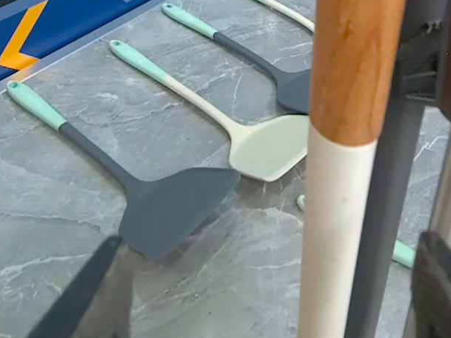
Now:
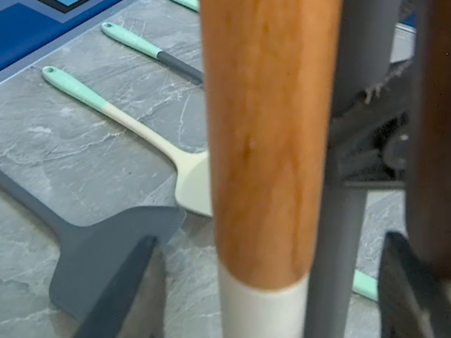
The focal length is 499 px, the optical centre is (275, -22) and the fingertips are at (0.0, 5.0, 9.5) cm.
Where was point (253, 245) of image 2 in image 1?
[342, 106]
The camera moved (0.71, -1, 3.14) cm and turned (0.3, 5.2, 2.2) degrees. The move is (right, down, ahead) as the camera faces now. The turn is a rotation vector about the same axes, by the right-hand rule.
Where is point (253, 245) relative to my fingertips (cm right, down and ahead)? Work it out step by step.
In image 1: (342, 106)
Lens distortion: small
With the camera's turn undone = (342, 106) rotated by (-0.3, -5.2, -2.2) degrees = (301, 106)
Parallax in y = 106 - 245 = -139 px
Pixels from centre = 106 - (-22) = 128 px
Depth = (focal length * move down - pixels from centre * move ahead) / parallax = (499 * (-1) - 128 * 3.14) / (-139) = (-499 - 401.92) / (-139) = -900.92 / (-139) = 6.5 cm
Right of the camera: about -0.3 cm
Down from the camera: about 3.3 cm
Offset = (right, down, depth) - fingertips = (-0.3, 3.3, 6.5) - (0.0, 5.0, 9.5) = (-0.3, -1.7, -3.0) cm
If I closed now, would that point be between the fingertips? no
